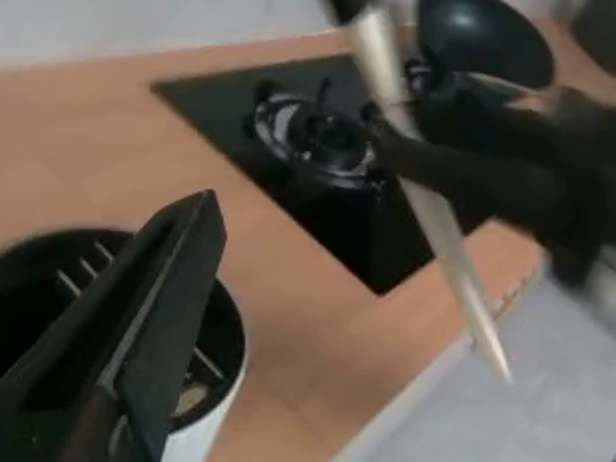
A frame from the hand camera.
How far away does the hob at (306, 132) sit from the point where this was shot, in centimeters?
About 94.3 cm from the camera.

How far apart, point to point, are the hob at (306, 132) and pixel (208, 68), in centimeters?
It's about 17.6 cm.

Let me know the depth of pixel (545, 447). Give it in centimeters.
I'd say 179.2 cm.

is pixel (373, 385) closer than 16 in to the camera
no

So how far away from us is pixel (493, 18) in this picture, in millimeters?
The depth is 1156 mm.

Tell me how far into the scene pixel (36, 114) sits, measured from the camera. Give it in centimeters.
Somewhere near 76.3 cm.

